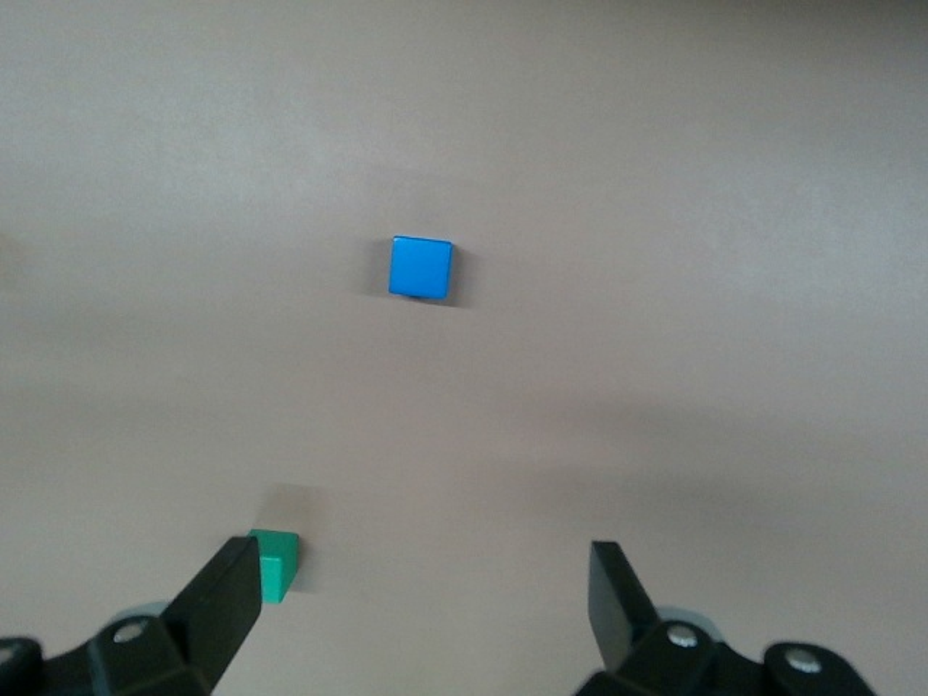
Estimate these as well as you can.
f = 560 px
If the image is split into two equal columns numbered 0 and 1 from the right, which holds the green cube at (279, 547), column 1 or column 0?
column 1
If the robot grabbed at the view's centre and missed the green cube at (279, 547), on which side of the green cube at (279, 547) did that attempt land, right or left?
right
